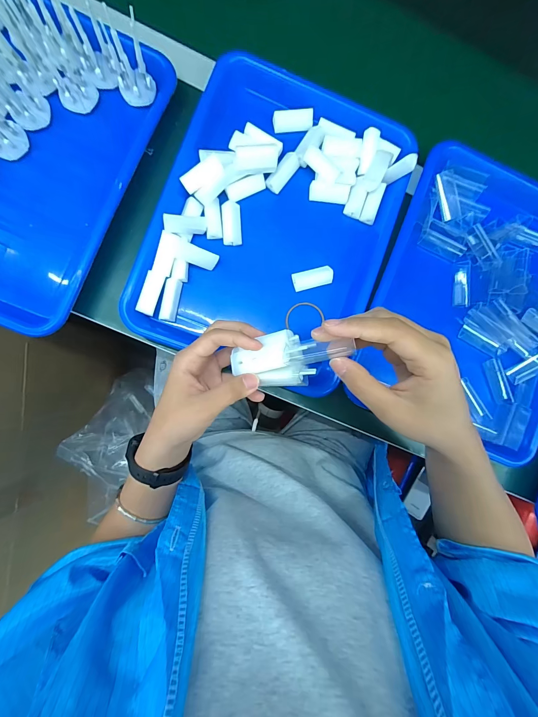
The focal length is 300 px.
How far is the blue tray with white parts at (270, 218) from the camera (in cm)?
35.0
